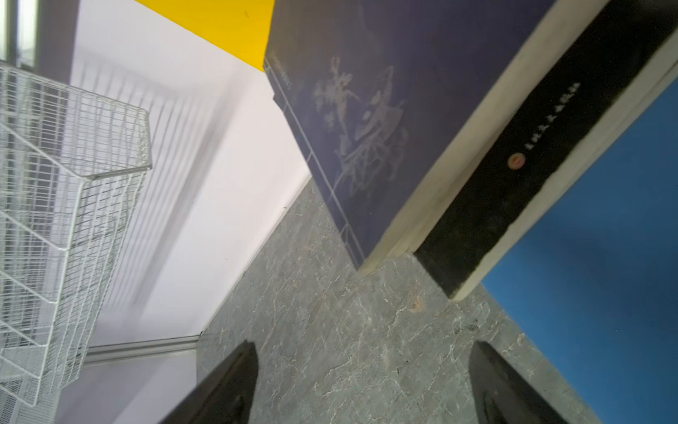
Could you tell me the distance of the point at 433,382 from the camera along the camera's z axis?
28.9 centimetres

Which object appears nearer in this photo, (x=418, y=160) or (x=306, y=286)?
(x=418, y=160)

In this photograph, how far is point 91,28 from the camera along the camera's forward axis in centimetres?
33.9

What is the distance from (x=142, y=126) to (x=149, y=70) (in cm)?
7.8

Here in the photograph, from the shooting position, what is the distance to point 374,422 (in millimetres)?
341

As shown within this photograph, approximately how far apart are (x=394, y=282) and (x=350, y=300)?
87 mm

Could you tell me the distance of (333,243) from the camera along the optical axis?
1.507 feet

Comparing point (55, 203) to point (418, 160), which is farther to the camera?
point (55, 203)

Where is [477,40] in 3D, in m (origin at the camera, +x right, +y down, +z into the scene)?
(0.039, -0.045, 0.072)

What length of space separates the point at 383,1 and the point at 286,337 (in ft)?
1.710

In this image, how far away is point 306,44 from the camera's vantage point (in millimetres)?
158

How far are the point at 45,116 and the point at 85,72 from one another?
6.8 centimetres

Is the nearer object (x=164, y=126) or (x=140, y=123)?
(x=140, y=123)

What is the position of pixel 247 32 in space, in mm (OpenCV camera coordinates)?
(-66, -124, 204)

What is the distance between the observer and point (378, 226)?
0.111 meters

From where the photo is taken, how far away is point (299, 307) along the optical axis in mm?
505

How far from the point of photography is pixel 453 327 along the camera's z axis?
28.2 cm
